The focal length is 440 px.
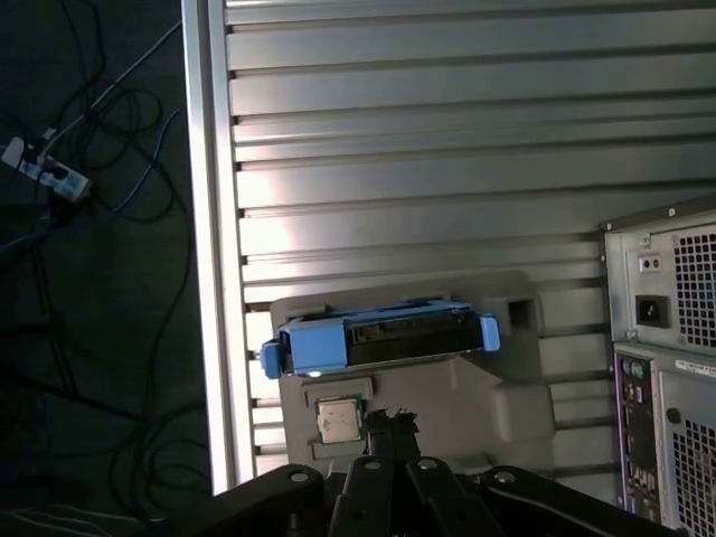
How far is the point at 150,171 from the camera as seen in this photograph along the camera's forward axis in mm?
1193

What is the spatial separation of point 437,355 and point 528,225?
20.8cm

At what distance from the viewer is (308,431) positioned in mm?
356

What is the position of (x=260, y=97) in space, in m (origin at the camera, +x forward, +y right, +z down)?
(0.373, -0.083, -0.149)

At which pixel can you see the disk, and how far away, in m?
(380,339), 0.217 m

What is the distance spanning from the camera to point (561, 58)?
0.381 metres

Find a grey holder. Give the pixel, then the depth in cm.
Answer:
(492, 392), 23.8 cm

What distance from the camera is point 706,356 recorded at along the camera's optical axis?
283mm

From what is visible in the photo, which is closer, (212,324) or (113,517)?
(212,324)

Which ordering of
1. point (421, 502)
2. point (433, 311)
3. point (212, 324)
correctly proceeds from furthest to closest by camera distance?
point (212, 324) → point (433, 311) → point (421, 502)

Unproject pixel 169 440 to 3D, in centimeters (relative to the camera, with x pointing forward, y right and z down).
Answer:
(117.1, -50.2, 44.3)

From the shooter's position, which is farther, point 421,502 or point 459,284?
point 459,284

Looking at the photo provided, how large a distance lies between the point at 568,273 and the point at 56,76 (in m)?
1.397

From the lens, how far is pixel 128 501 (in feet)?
3.830

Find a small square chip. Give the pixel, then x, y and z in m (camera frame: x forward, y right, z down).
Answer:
(338, 420), at (0.349, -0.015, 0.115)

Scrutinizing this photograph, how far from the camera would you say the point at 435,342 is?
218 mm

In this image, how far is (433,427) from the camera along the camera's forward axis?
1.196ft

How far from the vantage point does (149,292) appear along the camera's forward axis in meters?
1.179

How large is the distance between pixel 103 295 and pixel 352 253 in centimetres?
104.7

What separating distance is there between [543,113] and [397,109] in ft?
0.414
